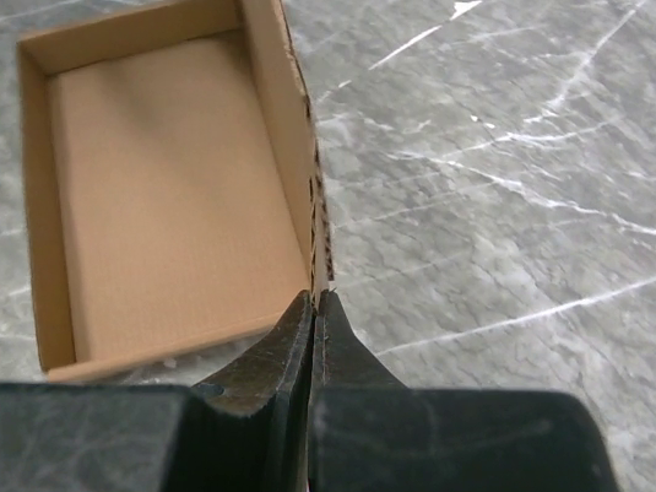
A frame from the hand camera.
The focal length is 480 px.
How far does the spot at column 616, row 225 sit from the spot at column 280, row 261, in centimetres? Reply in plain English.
The actual distance between the spot at column 280, row 261 and the spot at column 616, row 225 is close to 19.3 centimetres.

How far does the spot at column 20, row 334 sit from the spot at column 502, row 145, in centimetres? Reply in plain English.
The actual distance between the spot at column 502, row 145 and the spot at column 20, row 334 is close to 29.1 centimetres.

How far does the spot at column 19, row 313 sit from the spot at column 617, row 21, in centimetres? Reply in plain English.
The actual distance between the spot at column 617, row 21 and the spot at column 19, row 313 is close to 41.6 centimetres.

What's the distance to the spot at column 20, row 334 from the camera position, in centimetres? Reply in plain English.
Relative to the camera, the spot at column 20, row 334 sits at a depth of 25.4 centimetres.

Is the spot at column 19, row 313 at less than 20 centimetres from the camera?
no

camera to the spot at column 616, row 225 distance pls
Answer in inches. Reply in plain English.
The depth of the spot at column 616, row 225 is 10.7 inches.

